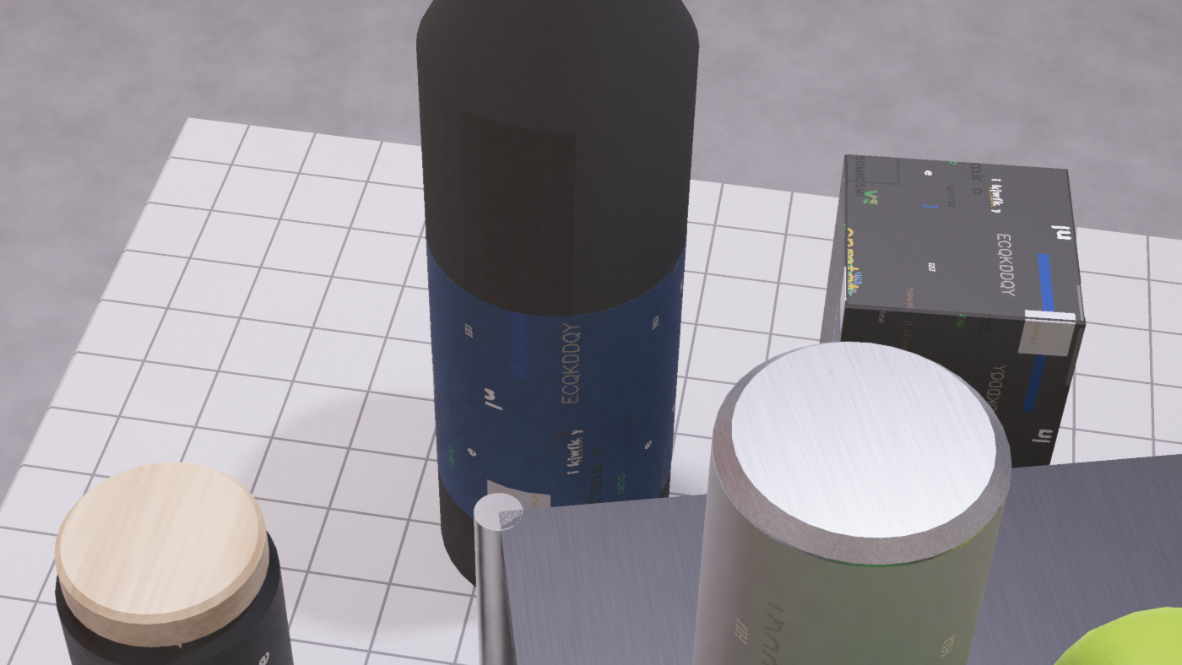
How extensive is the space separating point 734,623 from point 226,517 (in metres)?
0.211

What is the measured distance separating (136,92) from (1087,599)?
159.5 centimetres

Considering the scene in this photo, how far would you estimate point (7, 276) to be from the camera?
1857mm

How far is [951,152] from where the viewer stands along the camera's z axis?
1999mm

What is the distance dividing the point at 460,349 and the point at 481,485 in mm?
64

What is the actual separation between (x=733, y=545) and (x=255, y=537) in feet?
0.695

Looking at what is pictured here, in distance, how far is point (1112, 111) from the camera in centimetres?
204.7

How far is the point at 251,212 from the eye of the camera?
0.943 m

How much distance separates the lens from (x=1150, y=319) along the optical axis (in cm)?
90.5

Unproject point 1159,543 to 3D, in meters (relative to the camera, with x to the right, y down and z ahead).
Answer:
(0.162, 0.060, 0.601)

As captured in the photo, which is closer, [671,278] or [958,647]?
[958,647]

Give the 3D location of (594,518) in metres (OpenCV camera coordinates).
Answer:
(0.001, 0.053, 0.604)

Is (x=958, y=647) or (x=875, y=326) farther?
(x=875, y=326)

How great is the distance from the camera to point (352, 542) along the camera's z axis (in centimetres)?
81.1

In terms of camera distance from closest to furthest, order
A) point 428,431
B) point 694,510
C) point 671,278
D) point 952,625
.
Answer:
point 952,625
point 694,510
point 671,278
point 428,431

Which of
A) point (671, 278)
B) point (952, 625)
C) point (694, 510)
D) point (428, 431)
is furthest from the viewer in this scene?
point (428, 431)

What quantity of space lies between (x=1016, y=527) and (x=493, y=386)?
191 mm

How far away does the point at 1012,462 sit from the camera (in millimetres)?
656

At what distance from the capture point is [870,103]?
2049mm

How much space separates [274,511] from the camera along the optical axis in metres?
0.821

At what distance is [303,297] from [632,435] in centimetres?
22.6

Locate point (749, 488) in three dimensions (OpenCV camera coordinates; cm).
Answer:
(3.4, 3.3, 45.3)

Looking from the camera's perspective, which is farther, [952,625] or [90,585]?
[90,585]
